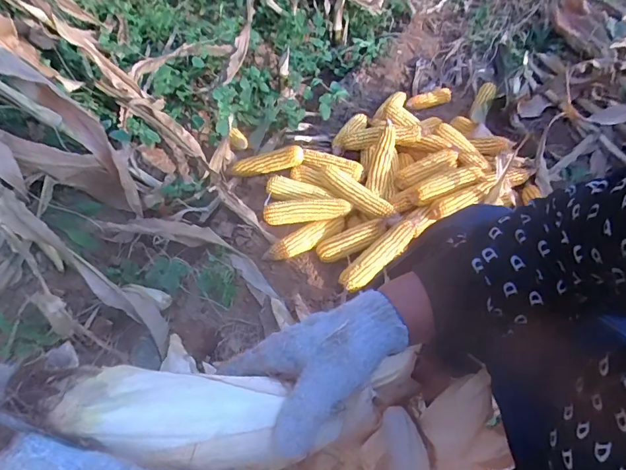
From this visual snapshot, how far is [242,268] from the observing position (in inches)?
36.51

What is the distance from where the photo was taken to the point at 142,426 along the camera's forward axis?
24.8 cm

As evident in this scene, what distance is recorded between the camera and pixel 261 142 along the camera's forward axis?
128.3cm

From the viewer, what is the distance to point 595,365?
0.29m

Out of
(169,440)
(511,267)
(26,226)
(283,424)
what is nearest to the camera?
(169,440)

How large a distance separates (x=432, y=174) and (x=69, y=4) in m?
1.04

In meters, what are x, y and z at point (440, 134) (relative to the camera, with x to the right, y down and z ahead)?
(0.346, -0.274, 1.155)

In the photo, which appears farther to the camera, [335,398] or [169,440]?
[335,398]

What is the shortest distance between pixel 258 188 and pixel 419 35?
1.06m

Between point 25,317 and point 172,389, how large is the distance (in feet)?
2.49

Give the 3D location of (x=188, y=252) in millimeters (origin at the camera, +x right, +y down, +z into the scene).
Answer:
(-277, 39, 943)

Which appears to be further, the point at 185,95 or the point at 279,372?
the point at 185,95

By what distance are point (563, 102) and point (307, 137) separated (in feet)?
2.85

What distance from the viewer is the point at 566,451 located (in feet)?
0.98

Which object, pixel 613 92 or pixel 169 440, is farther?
pixel 613 92

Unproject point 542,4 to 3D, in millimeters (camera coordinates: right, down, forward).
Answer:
(997, -999, 1842)

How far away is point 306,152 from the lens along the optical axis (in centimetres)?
114.6

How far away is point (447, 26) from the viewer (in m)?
1.80

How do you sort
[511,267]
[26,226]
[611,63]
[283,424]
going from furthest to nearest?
[611,63] → [26,226] → [511,267] → [283,424]

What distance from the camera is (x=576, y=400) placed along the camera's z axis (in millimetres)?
311

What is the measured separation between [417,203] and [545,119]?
29.11 inches

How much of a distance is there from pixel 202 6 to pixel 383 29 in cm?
72.7

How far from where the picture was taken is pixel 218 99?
1024 millimetres
